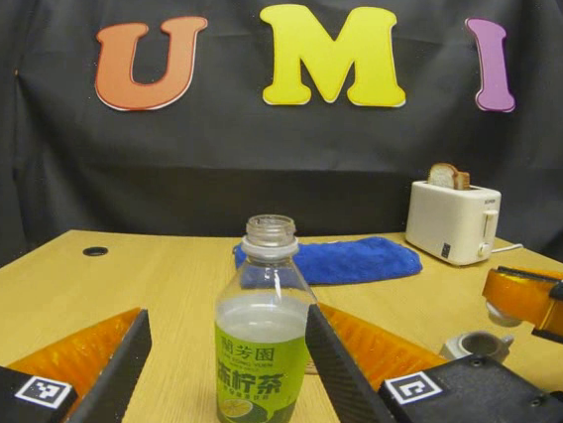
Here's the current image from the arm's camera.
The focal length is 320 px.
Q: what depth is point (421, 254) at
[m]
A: 0.597
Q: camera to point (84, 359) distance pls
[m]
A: 0.089
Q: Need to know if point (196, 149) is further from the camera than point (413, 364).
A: Yes
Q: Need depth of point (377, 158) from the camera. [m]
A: 0.659
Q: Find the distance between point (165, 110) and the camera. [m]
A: 0.598
